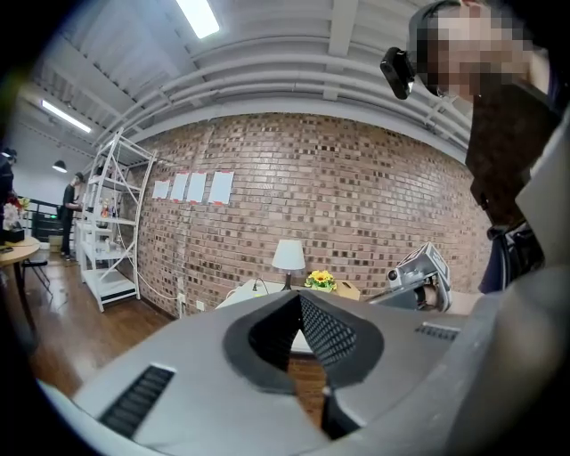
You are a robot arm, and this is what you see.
**Question:** How far is the spot at pixel (x=354, y=237) from me, looking through this camera, in inches? Digits only.
**Answer:** 39.4

**Question:** What's the depth to the spot at pixel (x=375, y=268), in inches? Digits only.
**Answer:** 38.2

**Question:** closest to cam between the spot at pixel (x=303, y=317) and the spot at pixel (x=403, y=152)?
**Answer:** spot at pixel (x=303, y=317)

**Question:** Q: distance between the spot at pixel (x=354, y=237) and the spot at pixel (x=375, y=268), in inches? Digits only.
**Answer:** 12.8

**Question:** how about the spot at pixel (x=410, y=268), is it farther than 14 in from the camera
True or false?
**Answer:** false

**Question:** what depth is the spot at pixel (x=251, y=232) at
In inches, please. Digits only.
**Answer:** 40.7

**Question:** Let me know the depth of the spot at pixel (x=207, y=289). In inches, please. Digits only.
**Answer:** 39.2

